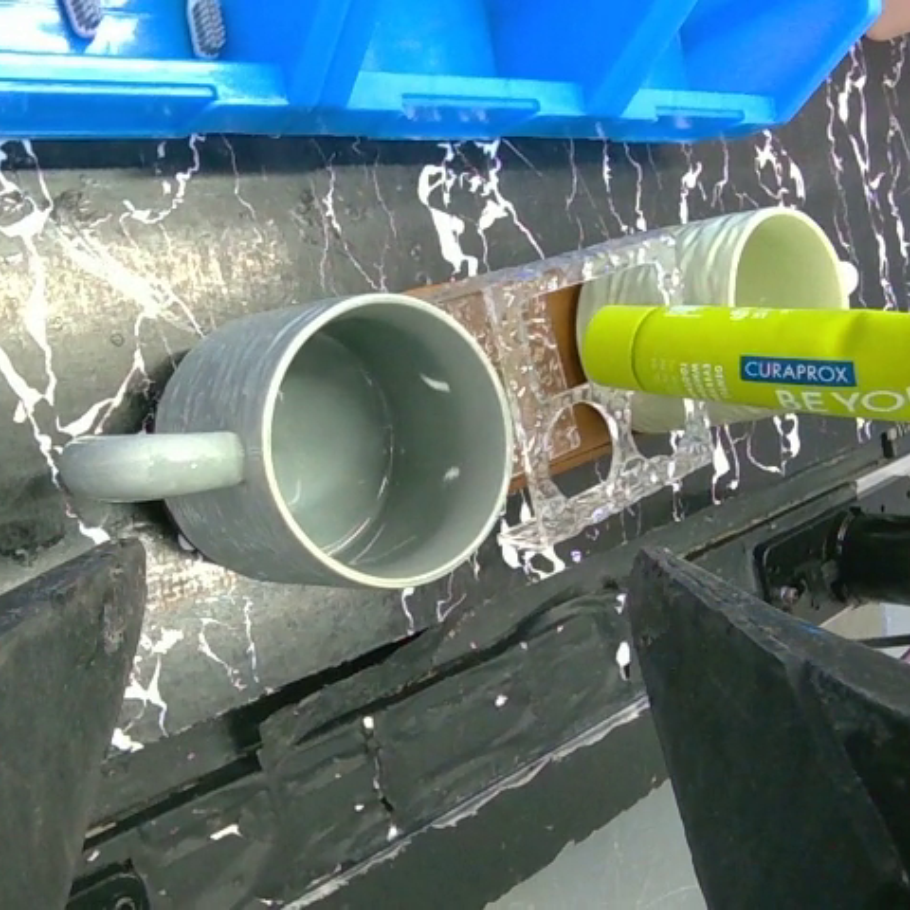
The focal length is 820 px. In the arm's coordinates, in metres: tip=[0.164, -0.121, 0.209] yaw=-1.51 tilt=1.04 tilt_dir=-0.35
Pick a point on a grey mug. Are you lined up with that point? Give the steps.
Grey mug: pixel (325, 454)
Where the gripper would land if lowered vertically: (105, 523)
Offset right in the picture ~ 0.077 m
Offset up in the picture ~ 0.027 m
Picture right, in the arm's axes = (cos(yaw), sin(yaw)) = (cos(-1.51), sin(-1.51)) = (0.061, -0.998)
Picture up, in the arm's axes = (-sin(yaw), cos(yaw)) = (0.998, 0.061)
Move = offset right * picture right + offset up * picture up = 0.077 * (0.061, -0.998) + 0.027 * (0.998, 0.061) = (0.032, -0.075) m
Goal = tip + move = (0.164, -0.121) + (0.032, -0.075) = (0.196, -0.196) m
Distance to move = sqrt(0.032**2 + (-0.075)**2) = 0.082 m
Lined up (within 0.02 m)? 0.082 >= 0.02, so no
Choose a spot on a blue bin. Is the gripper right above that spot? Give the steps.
Blue bin: pixel (308, 84)
Where the gripper would land if lowered vertically: (105, 523)
Offset right in the picture ~ 0.051 m
Offset up in the picture ~ 0.156 m
Picture right, in the arm's axes = (cos(yaw), sin(yaw)) = (cos(-1.51), sin(-1.51)) = (0.061, -0.998)
Picture up, in the arm's axes = (-sin(yaw), cos(yaw)) = (0.998, 0.061)
Move = offset right * picture right + offset up * picture up = 0.051 * (0.061, -0.998) + 0.156 * (0.998, 0.061) = (0.159, -0.041) m
Goal = tip + move = (0.164, -0.121) + (0.159, -0.041) = (0.323, -0.162) m
Distance to move = sqrt(0.159**2 + (-0.041)**2) = 0.164 m
Lined up (within 0.02 m)? 0.164 >= 0.02, so no
